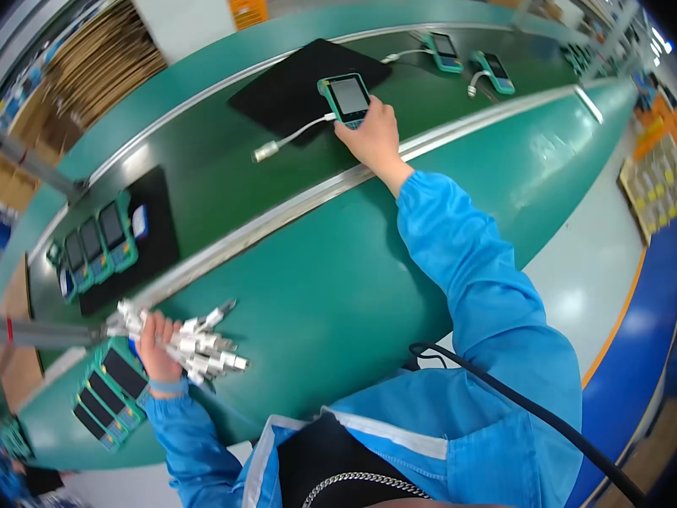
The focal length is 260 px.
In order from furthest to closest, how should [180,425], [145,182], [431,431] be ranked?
[145,182], [180,425], [431,431]

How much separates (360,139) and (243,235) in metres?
0.25

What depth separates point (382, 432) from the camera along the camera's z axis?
194mm

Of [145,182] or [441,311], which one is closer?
[441,311]

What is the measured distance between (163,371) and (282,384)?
202mm

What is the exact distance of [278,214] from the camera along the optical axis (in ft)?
1.43

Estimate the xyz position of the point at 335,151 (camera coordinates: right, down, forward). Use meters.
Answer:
(-0.004, -0.206, 0.498)

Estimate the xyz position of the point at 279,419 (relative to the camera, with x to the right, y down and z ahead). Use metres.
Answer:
(-0.081, 0.232, 0.306)

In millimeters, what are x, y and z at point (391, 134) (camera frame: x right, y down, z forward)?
(92, -201, 401)

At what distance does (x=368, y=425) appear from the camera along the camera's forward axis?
21.1 cm

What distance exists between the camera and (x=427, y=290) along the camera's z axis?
40.3 centimetres

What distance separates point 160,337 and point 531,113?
100.1cm

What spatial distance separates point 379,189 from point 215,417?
1.626 ft

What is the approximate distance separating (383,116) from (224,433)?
1.991 ft

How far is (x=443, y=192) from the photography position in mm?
361

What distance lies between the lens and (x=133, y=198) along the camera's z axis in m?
0.44

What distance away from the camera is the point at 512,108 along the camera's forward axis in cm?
51.1

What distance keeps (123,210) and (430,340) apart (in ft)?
2.12

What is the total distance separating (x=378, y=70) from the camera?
546 millimetres

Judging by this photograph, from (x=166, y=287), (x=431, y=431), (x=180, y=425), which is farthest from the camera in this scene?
(x=166, y=287)

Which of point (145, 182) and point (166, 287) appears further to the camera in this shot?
point (145, 182)

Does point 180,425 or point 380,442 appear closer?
point 380,442

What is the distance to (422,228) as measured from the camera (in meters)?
0.37
